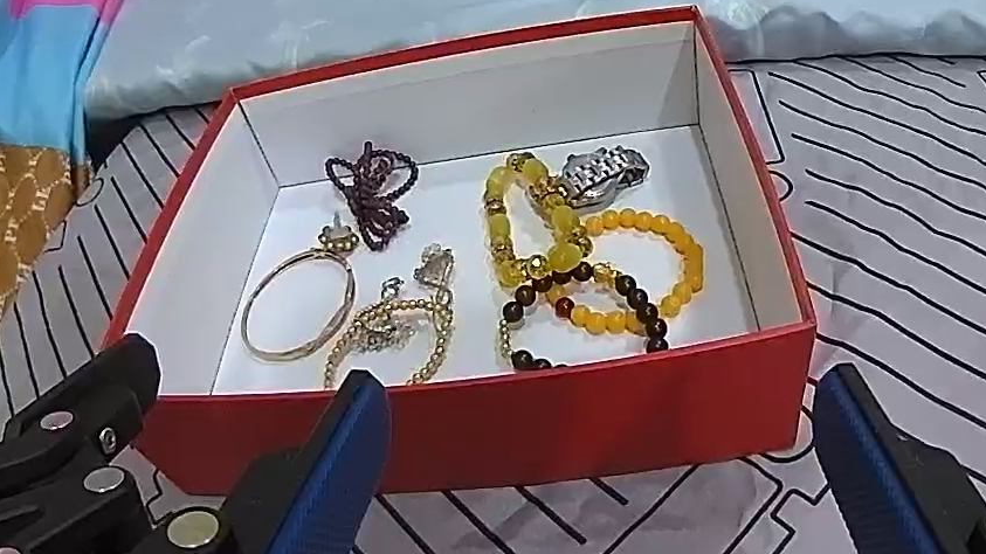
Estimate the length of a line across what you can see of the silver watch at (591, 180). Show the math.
Actual span ≈ 4.1 cm
Edges: (560, 187), (649, 168)
Span in pixels = √((649 - 560)² + (187 - 168)²) = 91 px
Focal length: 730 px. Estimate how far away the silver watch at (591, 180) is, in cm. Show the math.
Depth = focal length · actual span / span in pixels = 730 · 4.1 / 91 = 32.9 cm
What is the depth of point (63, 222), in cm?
36.2
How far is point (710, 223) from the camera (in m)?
0.302
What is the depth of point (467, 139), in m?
0.348
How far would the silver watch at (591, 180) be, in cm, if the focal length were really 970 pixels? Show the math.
Depth = focal length · actual span / span in pixels = 970 · 4.1 / 91 = 43.7 cm
